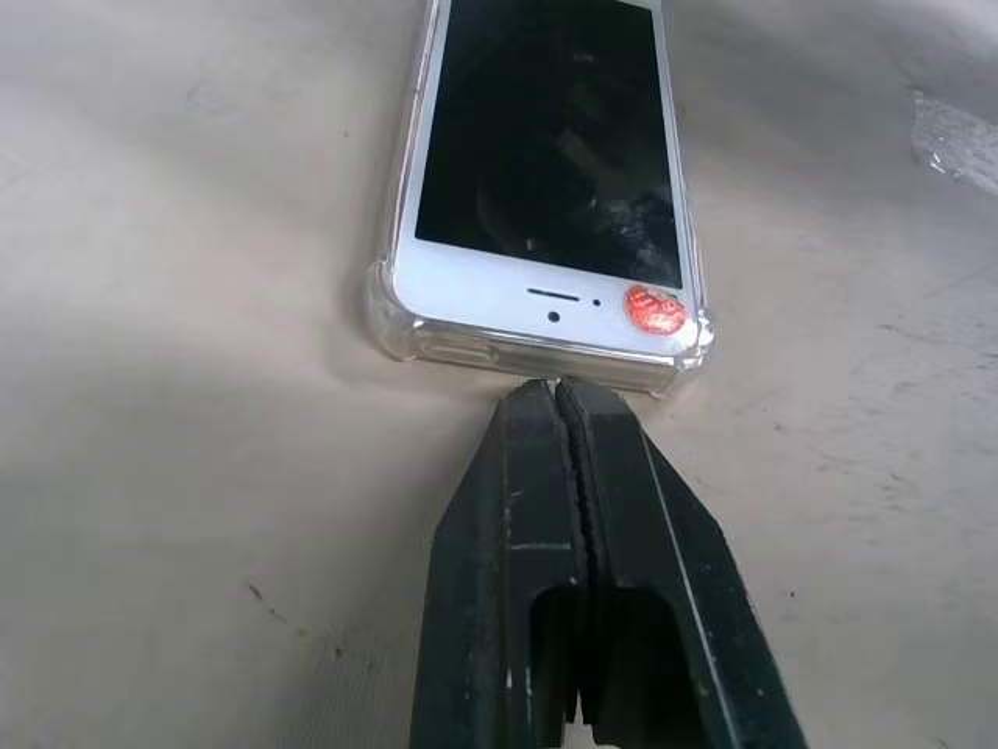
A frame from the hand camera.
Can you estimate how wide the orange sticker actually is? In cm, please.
About 1.1 cm.
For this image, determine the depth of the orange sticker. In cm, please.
About 10.9 cm.
